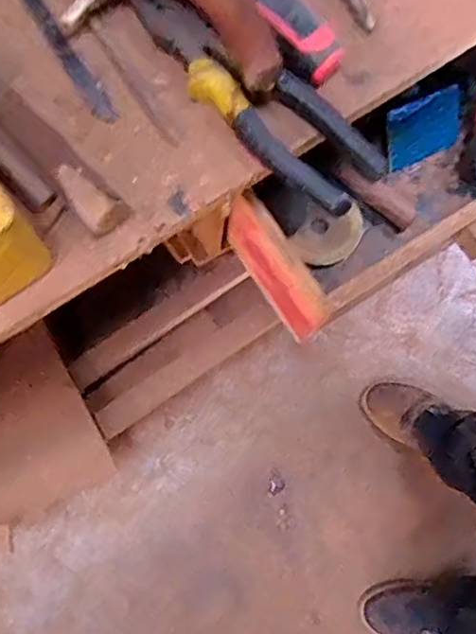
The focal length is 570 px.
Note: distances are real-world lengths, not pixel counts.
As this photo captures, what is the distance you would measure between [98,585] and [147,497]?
155 mm

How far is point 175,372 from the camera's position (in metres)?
0.860

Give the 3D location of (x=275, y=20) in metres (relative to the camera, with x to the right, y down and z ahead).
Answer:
(0.022, -0.174, 0.346)

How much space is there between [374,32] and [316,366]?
2.329ft

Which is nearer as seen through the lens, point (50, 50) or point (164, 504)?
point (50, 50)

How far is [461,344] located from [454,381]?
7.0 centimetres

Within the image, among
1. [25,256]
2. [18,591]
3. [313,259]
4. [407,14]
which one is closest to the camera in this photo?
[25,256]

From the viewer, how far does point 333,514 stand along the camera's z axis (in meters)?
0.984

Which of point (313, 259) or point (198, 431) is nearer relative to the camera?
point (313, 259)

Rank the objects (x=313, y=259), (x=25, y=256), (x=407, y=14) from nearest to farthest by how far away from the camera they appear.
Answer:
(x=25, y=256) → (x=407, y=14) → (x=313, y=259)

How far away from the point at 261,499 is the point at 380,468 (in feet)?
0.697

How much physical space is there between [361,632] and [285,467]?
0.297 metres

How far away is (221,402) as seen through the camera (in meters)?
0.991

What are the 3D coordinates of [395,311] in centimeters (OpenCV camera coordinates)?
(28.3, -0.9, 104.5)

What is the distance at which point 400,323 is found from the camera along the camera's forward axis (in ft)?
3.415

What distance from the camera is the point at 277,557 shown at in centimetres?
96.4

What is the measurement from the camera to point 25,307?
336 millimetres

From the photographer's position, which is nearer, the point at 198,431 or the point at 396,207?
the point at 396,207

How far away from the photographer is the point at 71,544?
0.913 m

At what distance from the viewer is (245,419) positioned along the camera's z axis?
991 millimetres

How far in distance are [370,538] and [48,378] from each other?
601 millimetres

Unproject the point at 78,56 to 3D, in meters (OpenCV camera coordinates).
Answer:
(-0.100, -0.163, 0.364)

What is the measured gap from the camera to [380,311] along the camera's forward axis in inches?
41.01
